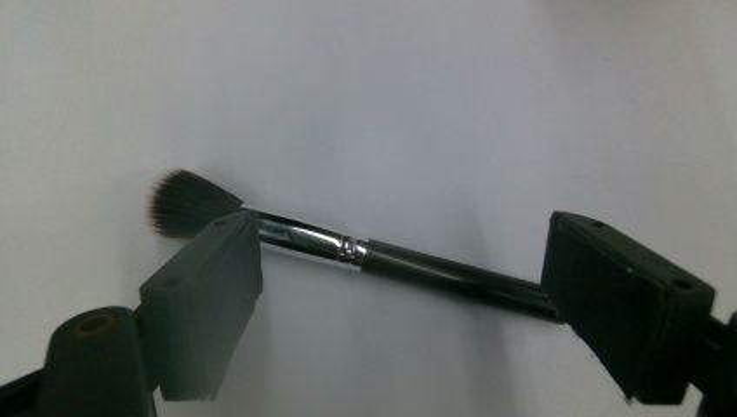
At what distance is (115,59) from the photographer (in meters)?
0.153

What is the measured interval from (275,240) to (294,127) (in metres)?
0.045

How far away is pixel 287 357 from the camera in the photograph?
13.3 cm

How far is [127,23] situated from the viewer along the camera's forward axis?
0.156 metres

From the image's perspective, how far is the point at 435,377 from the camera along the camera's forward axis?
0.429 feet

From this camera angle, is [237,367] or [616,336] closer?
[616,336]

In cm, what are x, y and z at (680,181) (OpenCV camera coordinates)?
(11.7, -1.0, 14.0)

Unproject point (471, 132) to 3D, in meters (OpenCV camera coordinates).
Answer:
(0.040, -0.029, 0.145)

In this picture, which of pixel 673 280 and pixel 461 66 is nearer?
pixel 673 280

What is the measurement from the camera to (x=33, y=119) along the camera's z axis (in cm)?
15.0

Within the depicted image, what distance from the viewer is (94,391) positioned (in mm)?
48

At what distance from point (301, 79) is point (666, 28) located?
0.483 feet

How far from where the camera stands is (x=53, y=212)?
144 mm

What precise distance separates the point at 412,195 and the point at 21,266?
0.149m

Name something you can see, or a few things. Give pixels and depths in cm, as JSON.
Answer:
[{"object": "silver ferrule", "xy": [348, 251], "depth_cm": 12.9}]

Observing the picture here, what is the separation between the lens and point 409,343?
133 millimetres

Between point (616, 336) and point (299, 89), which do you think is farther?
point (299, 89)

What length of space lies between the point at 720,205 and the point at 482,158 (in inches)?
3.48
